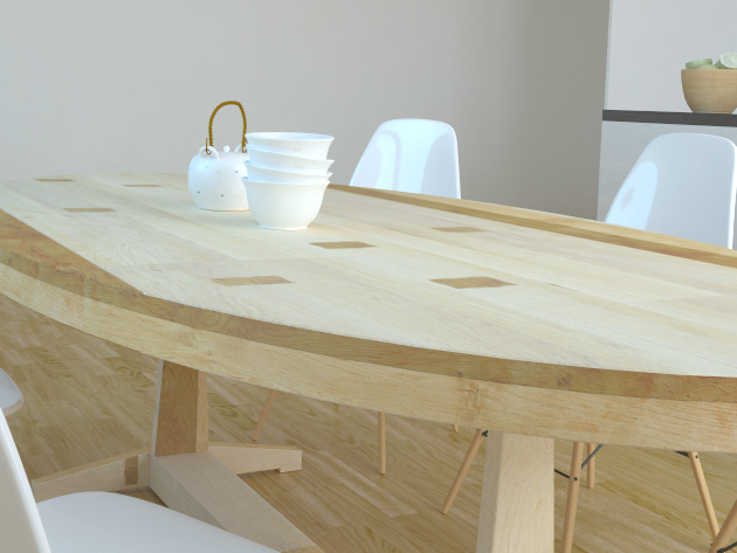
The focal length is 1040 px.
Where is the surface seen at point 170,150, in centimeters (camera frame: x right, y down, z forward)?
(-101, -64, 520)

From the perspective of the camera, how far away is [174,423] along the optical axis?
2.48m

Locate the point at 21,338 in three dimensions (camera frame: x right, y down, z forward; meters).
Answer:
(-1.32, 0.24, 3.90)

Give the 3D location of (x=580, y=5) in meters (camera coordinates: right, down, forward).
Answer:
(1.32, -1.68, 6.38)

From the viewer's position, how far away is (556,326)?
1069 mm

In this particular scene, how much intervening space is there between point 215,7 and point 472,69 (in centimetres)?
165

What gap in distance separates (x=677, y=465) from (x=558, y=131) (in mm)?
3794

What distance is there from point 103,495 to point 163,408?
4.10 ft

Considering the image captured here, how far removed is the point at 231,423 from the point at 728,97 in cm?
188

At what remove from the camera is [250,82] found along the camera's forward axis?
5.36m

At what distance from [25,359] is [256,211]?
7.19ft

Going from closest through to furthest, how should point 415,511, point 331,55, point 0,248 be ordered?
point 0,248 → point 415,511 → point 331,55

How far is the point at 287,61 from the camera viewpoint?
5.44 m

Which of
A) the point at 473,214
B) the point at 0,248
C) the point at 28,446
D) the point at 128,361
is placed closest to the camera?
the point at 0,248

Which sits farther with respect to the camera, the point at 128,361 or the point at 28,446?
the point at 128,361

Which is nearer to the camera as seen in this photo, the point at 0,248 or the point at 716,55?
the point at 0,248

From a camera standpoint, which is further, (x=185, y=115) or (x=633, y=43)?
(x=185, y=115)

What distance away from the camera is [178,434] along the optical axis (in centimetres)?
248

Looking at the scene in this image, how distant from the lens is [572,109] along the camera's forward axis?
6476 mm

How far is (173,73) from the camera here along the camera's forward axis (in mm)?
5134

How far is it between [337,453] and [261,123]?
2.91m

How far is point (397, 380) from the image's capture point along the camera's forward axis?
969mm

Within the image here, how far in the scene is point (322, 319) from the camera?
1041 mm
